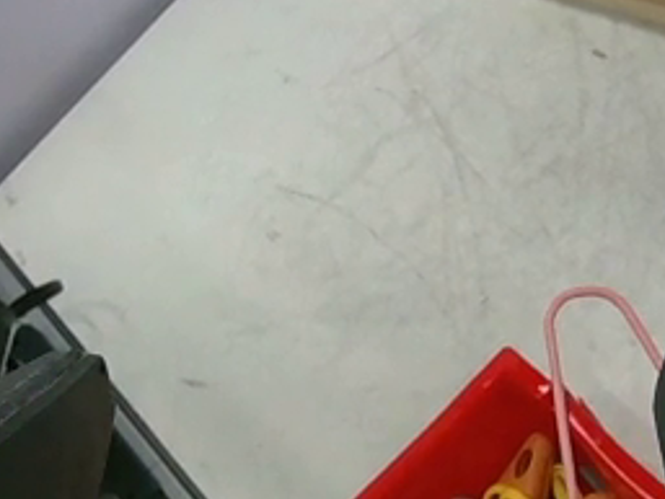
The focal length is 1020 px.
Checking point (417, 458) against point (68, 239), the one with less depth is point (417, 458).
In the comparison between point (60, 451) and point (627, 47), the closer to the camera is point (60, 451).
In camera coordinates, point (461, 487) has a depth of 44.8 cm.
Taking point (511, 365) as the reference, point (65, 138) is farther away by 40.4 cm.
